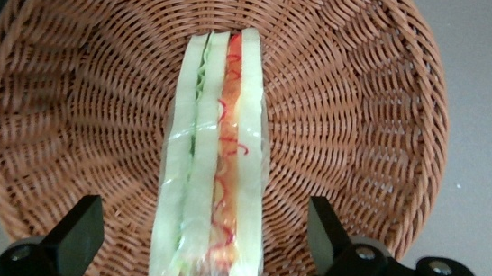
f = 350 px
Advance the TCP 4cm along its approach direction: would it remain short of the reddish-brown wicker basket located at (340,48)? Yes.
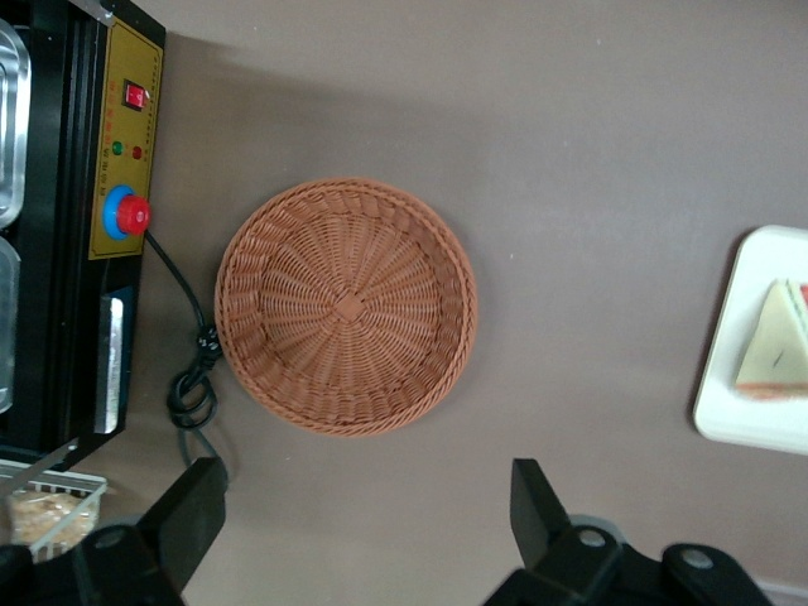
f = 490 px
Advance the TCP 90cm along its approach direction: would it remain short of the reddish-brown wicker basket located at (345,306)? No.
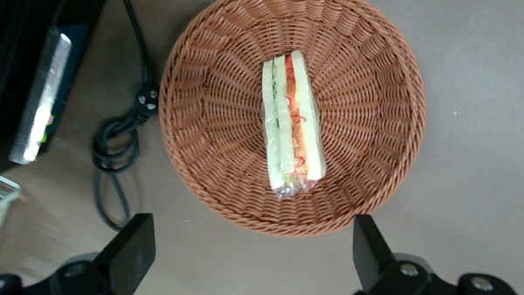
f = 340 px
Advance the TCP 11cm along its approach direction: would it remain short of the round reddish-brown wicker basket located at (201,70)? Yes.
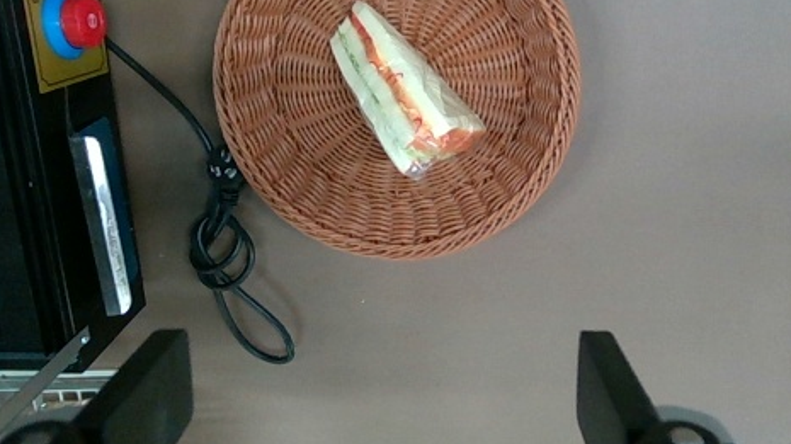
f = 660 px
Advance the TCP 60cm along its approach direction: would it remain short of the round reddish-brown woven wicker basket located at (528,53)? No.
